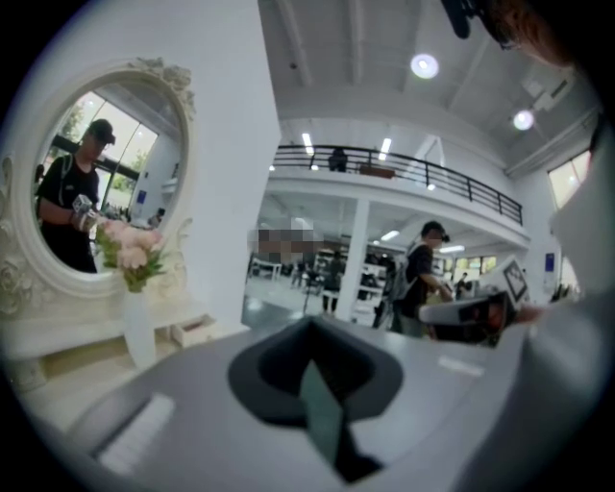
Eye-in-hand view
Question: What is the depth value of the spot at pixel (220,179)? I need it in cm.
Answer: Depth: 58.7 cm.

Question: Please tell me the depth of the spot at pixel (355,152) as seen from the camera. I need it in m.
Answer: I'd estimate 3.158 m.

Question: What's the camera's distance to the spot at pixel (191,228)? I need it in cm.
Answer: I'd estimate 49.7 cm.

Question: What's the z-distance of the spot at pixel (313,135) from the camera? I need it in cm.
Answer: Close to 444.0 cm.

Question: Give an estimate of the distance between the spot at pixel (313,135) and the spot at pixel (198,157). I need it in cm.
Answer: About 546.4 cm.

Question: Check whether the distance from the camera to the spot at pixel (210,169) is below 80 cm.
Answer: Yes.

